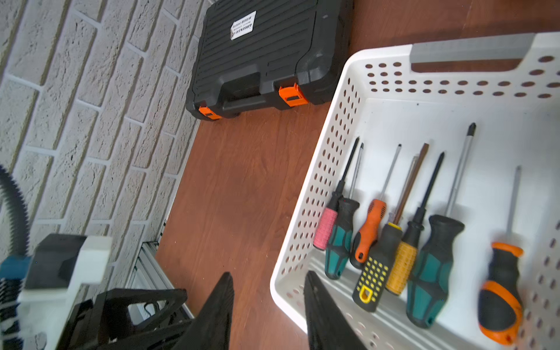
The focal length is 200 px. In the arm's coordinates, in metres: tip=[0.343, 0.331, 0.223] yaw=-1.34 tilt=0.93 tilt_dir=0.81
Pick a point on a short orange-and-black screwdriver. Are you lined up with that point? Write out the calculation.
Short orange-and-black screwdriver: at (499, 290)
Spot straight below the gripper: (356, 249)
Offset right in the picture ≈ 0.115 m
Offset up in the picture ≈ -0.026 m
Picture right, in the arm's axes = (cos(yaw), sin(yaw)) = (cos(-1.34), sin(-1.34)) = (0.229, -0.973)
Picture up, in the arm's axes = (-sin(yaw), cos(yaw)) = (0.973, 0.229)
Move = offset right × picture right + offset up × picture up = 0.115 × (0.229, -0.973) + (-0.026) × (0.973, 0.229) = (0.001, -0.118) m
New position = tip + move = (0.343, 0.331) + (0.001, -0.118) = (0.344, 0.213) m
Length of the move = √(0.001² + (-0.118)²) = 0.118 m
Lined up (within 0.02 m)? 0.118 ≥ 0.02, so no
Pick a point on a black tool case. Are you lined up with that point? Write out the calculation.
Black tool case: at (263, 54)
Spot straight below the gripper: (356, 249)
Offset right in the picture ≈ -0.110 m
Offset up in the picture ≈ 0.300 m
Picture right, in the arm's axes = (cos(yaw), sin(yaw)) = (cos(-1.34), sin(-1.34)) = (0.229, -0.973)
Picture up, in the arm's axes = (-sin(yaw), cos(yaw)) = (0.973, 0.229)
Move = offset right × picture right + offset up × picture up = -0.110 × (0.229, -0.973) + 0.300 × (0.973, 0.229) = (0.267, 0.176) m
New position = tip + move = (0.343, 0.331) + (0.267, 0.176) = (0.610, 0.507) m
Length of the move = √(0.267² + 0.176²) = 0.320 m
Lined up (within 0.02 m)? 0.320 ≥ 0.02, so no
